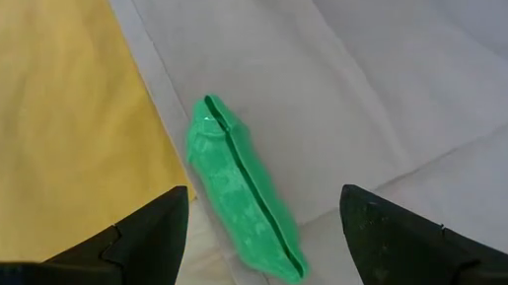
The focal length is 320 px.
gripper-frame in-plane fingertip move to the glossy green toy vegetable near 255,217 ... right: 0.003 m / down: 0.025 m
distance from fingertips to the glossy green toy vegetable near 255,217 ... 0.036 m
